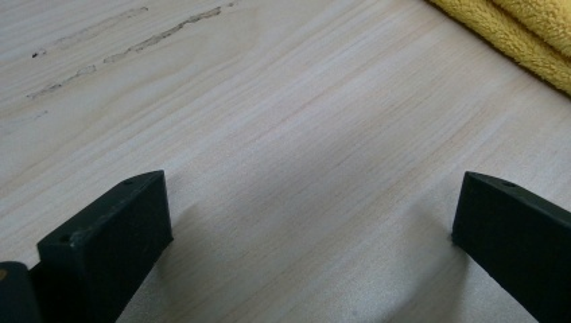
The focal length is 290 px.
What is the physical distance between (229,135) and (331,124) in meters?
0.041

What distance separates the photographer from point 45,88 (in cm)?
12.8

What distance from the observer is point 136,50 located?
0.450ft

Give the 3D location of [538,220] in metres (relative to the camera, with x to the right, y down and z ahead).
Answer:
(0.053, 0.012, 0.061)

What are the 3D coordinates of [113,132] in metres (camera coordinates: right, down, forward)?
(-0.069, -0.012, 0.117)

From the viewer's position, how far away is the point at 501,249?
2.78 inches

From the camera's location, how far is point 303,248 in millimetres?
97

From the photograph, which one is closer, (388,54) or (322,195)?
(322,195)

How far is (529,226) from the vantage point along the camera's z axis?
63 mm

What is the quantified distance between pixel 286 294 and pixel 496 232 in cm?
6.0

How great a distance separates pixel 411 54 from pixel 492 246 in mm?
96

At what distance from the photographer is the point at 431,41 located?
0.140 meters

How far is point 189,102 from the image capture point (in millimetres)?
124

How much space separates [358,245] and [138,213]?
0.068 metres

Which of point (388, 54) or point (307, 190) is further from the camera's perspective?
point (388, 54)

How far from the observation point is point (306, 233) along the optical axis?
9.9 cm

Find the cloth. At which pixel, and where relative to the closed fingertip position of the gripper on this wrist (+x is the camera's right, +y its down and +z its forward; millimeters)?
(519, 34), offset (95, -64, 16)
